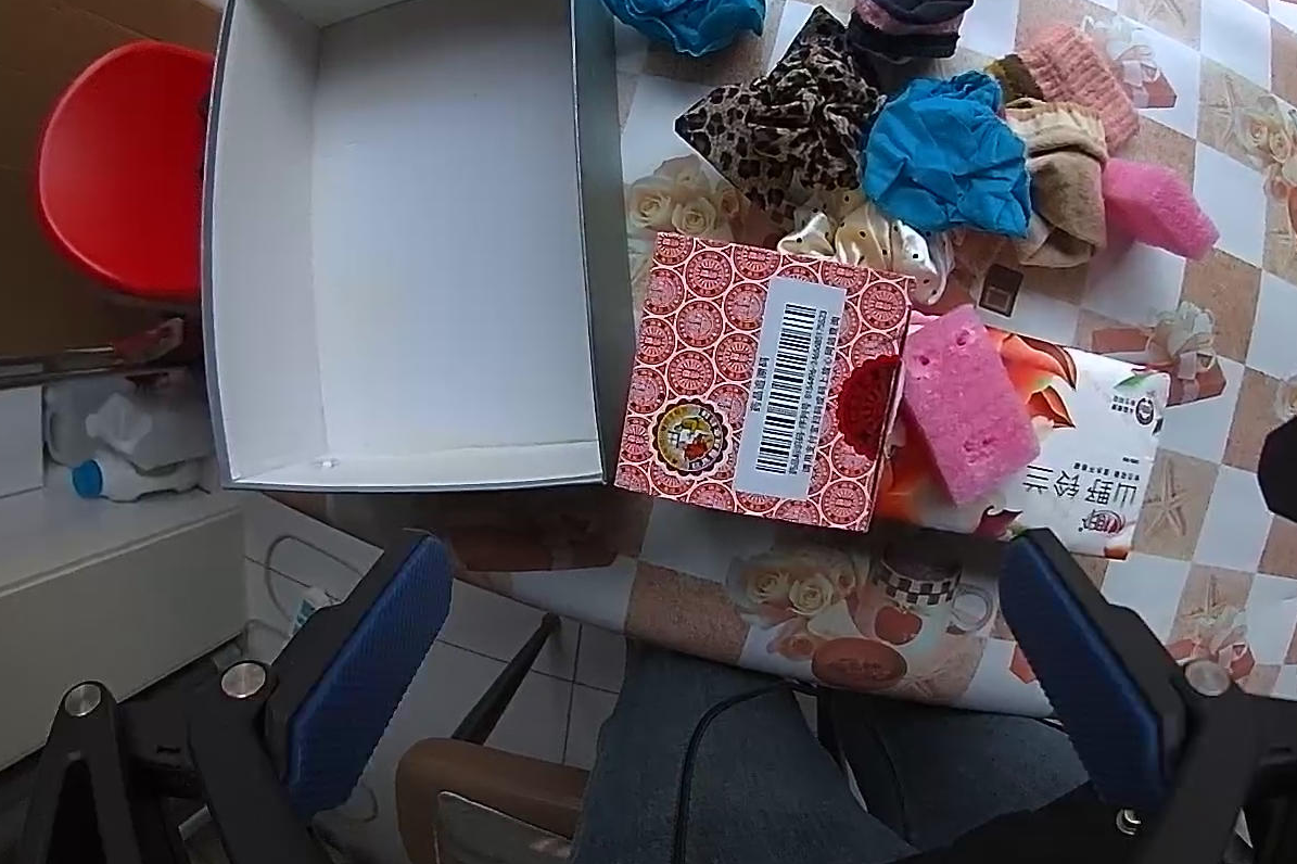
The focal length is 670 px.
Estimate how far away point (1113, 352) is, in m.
0.327
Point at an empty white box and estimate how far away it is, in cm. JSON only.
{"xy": [415, 215], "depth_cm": 34.4}
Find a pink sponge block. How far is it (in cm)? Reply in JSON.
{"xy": [963, 405], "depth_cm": 24.9}
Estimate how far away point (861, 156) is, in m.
0.272
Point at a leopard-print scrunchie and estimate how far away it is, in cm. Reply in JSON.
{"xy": [784, 117], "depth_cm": 27.2}
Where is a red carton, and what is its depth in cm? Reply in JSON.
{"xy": [767, 394], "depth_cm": 18.9}
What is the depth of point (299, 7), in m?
0.308
